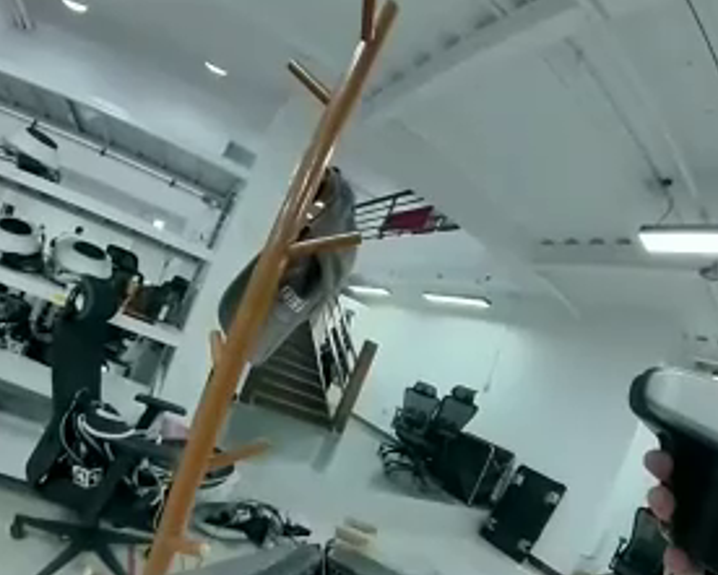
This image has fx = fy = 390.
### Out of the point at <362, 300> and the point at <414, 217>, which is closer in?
point at <414, 217>

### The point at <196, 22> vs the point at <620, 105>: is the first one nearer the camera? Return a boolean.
False

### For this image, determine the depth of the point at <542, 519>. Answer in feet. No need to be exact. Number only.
11

